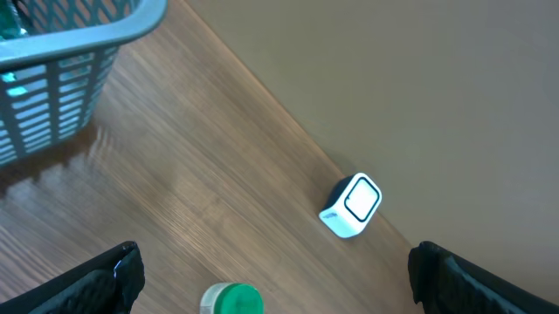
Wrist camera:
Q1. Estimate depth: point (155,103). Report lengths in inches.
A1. 20.2 inches

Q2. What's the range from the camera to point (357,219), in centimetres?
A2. 60.5 centimetres

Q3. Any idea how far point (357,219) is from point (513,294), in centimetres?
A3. 56.5 centimetres

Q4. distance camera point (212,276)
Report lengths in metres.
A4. 0.458 metres

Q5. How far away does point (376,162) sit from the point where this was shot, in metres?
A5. 0.655 metres

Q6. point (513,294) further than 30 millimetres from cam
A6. yes

